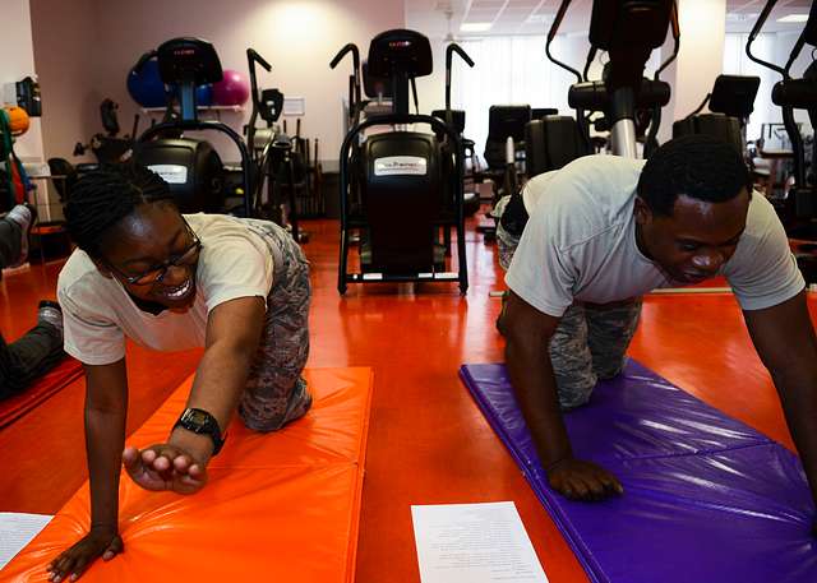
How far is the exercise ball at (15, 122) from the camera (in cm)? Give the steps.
Edges: (11, 105), (20, 135)
Real span ~ 25.4 cm
Span in the image = sqrt((20 - 11)**2 + (135 - 105)**2) = 31 px
Focal length ~ 640 px
Distance from the camera = focal length * real span / span in the image = 640 * 25.4 / 31 = 524.4 cm
